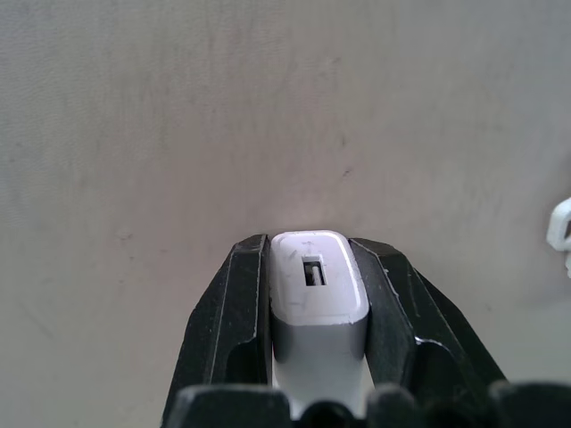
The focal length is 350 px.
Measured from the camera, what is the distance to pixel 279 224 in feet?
0.350

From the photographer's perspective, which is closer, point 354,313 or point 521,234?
point 354,313

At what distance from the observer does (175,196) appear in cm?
9.8

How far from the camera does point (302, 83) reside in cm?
8.8

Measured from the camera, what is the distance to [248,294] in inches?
2.72

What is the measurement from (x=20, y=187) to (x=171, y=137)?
0.043 m

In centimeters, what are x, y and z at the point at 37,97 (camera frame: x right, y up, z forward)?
(-5.8, 2.8, 8.3)

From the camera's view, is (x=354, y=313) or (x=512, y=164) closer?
(x=354, y=313)

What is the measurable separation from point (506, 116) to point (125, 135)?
0.104m

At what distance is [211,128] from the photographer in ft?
0.298

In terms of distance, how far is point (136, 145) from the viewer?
0.091 meters

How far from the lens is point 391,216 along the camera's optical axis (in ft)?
0.361

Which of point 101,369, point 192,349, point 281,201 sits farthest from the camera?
point 101,369

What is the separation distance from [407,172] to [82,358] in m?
0.130

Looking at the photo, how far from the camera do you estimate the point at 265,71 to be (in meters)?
0.086

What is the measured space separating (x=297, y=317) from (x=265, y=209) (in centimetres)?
3.7

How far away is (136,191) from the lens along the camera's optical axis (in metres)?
0.096

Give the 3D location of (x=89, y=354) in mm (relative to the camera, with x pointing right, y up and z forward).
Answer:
(-70, -52, 128)

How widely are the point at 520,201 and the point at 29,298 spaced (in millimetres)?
160

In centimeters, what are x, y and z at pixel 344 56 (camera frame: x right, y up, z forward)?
(1.6, 3.9, 8.6)

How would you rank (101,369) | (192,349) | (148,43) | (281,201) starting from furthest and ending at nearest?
(101,369) > (281,201) > (148,43) > (192,349)

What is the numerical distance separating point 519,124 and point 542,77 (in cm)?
1.3

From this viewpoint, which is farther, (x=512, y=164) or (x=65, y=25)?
(x=512, y=164)
